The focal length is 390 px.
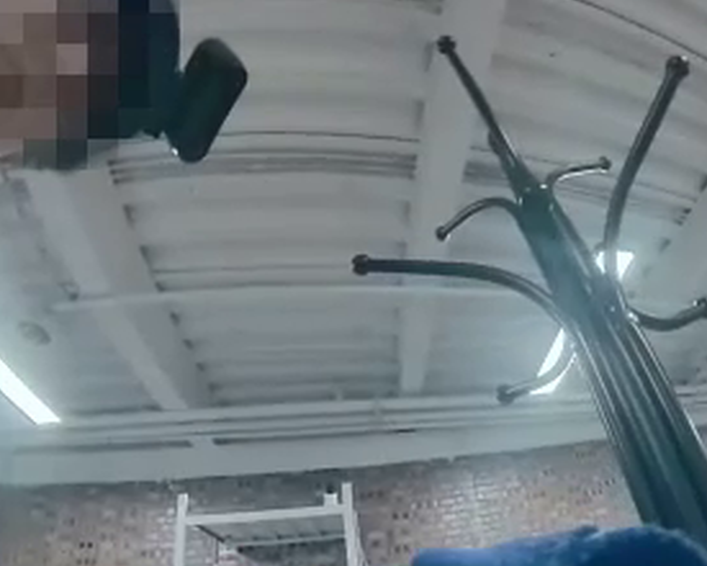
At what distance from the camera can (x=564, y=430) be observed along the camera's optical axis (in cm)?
286.2

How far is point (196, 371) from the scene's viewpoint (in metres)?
2.889

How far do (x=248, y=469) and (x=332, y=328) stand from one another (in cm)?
127.8

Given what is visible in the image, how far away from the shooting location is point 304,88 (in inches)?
68.29

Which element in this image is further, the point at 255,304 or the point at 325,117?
the point at 255,304

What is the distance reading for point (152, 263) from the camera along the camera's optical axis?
91.86 inches

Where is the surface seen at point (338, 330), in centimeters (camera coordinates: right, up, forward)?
(-10.9, -31.5, 271.4)

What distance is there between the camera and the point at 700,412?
2806mm

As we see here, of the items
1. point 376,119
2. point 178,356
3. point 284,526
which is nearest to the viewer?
point 376,119

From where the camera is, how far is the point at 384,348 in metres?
2.832

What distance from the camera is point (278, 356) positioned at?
2882 mm

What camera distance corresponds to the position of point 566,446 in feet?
9.189

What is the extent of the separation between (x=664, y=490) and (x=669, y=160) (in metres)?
2.348

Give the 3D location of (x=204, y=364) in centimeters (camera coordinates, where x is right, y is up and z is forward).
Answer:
(-111.0, -54.4, 293.1)

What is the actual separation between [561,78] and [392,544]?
9.738ft

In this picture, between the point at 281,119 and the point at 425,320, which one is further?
the point at 425,320

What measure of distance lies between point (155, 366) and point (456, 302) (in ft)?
6.233

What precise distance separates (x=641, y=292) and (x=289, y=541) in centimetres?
313.9

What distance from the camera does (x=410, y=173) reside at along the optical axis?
6.450ft

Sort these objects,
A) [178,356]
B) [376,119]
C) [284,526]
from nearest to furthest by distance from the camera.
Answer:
[376,119]
[284,526]
[178,356]

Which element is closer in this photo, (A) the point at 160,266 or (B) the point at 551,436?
(A) the point at 160,266

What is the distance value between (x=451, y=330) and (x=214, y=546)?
226.5cm

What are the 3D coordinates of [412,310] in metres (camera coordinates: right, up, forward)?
(0.328, -0.147, 2.230)
